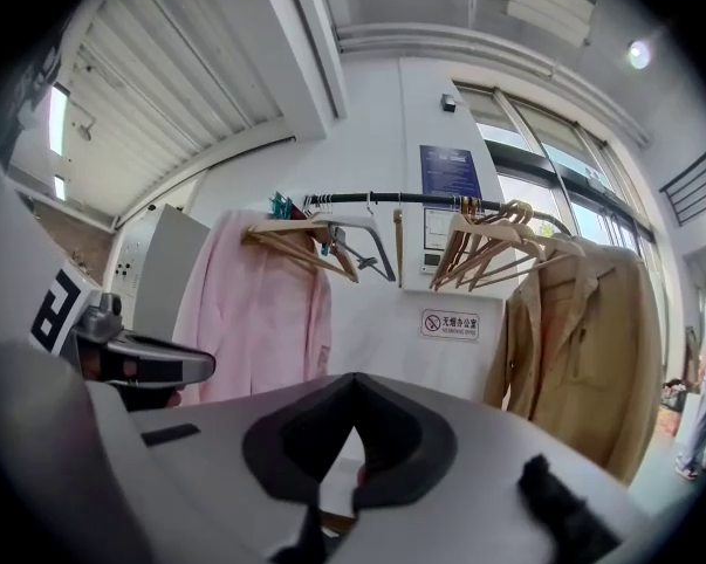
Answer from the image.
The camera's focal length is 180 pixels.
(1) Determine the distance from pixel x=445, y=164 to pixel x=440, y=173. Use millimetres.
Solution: approx 87 mm
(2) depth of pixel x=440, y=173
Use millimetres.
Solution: Around 774 mm.
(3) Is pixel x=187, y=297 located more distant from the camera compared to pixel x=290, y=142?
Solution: no
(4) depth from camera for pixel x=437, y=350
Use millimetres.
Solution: Somewhere near 643 mm.
